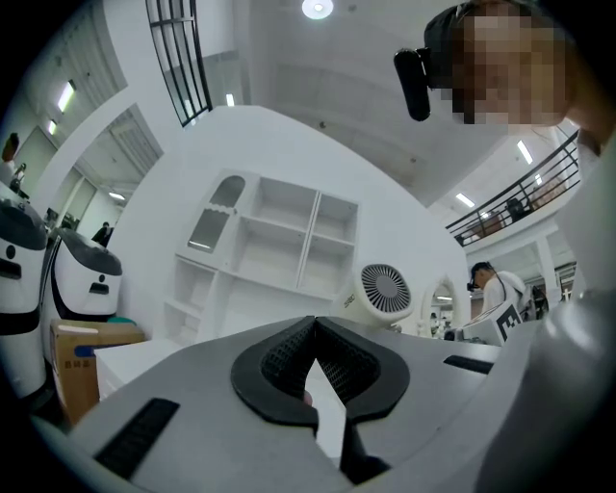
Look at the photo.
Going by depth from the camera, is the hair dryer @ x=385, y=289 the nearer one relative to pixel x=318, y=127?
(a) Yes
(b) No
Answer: a
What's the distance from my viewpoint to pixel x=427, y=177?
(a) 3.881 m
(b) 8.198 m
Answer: a
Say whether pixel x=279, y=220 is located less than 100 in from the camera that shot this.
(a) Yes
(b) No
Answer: a
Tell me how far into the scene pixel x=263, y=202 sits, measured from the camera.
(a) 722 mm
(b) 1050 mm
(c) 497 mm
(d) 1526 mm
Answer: b
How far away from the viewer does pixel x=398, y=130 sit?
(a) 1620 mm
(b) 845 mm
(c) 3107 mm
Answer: c
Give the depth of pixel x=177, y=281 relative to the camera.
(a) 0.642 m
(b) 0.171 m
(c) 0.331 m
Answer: a
